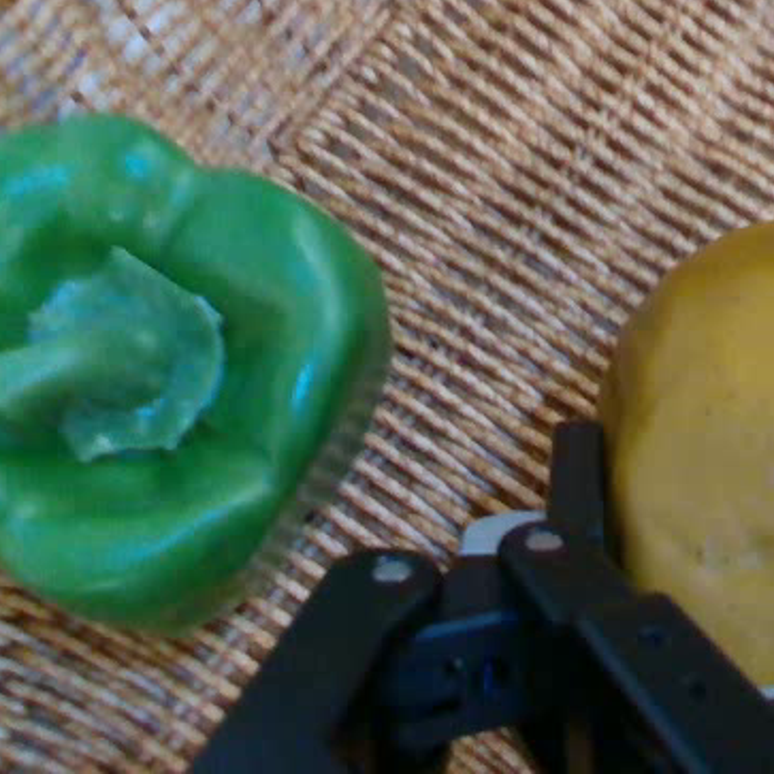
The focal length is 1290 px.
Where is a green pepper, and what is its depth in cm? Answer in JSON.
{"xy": [135, 342], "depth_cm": 17.9}
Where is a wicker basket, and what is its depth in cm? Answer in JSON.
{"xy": [570, 15], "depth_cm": 28.1}
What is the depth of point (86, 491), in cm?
17.4
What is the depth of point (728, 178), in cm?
26.7
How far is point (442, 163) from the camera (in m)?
0.270
